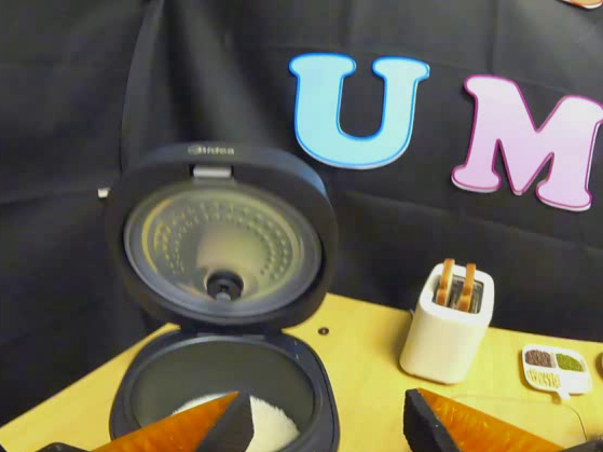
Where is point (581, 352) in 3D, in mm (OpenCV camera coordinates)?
(633, 322, 540)

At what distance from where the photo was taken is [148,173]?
0.857 feet

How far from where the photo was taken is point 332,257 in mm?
337

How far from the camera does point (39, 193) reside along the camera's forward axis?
0.665 m

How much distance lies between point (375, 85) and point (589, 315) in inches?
33.33

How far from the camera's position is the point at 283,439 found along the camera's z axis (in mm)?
335

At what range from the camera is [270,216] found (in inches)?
12.27

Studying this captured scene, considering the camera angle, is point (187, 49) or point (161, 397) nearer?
point (161, 397)

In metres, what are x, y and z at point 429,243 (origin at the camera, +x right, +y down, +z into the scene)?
(0.297, 0.044, 0.759)

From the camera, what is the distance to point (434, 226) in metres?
0.747

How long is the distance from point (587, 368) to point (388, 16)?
1000 millimetres

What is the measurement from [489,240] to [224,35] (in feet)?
3.020

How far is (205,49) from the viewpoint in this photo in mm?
812

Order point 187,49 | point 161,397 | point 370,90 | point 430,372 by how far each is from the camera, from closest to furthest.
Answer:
point 161,397 < point 430,372 < point 370,90 < point 187,49

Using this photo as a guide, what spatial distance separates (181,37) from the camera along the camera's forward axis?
81.2 centimetres

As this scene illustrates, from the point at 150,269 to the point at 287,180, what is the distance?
19.3 cm

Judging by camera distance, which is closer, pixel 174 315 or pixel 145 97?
pixel 174 315

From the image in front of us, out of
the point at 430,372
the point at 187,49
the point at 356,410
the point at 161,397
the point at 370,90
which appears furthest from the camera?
the point at 187,49

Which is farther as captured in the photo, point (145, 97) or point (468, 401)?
point (145, 97)

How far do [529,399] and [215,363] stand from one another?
527 mm

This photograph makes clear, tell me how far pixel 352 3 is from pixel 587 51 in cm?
58.0

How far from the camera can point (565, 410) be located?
38.5 centimetres

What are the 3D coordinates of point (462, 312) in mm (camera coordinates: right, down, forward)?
(243, 149, 469)
